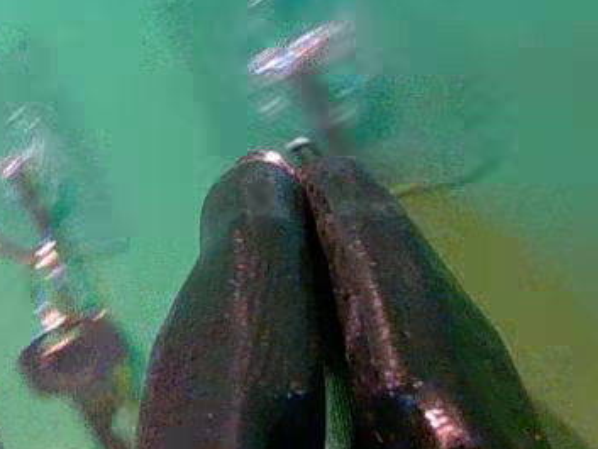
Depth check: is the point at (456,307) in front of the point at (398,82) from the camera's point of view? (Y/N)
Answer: Y
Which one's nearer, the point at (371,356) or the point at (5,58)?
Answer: The point at (371,356) is closer to the camera.
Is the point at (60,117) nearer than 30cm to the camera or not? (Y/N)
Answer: Y
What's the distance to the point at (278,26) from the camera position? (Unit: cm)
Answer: The depth is 11.6cm.
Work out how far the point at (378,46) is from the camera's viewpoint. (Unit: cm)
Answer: The camera is 10.9cm from the point at (378,46).
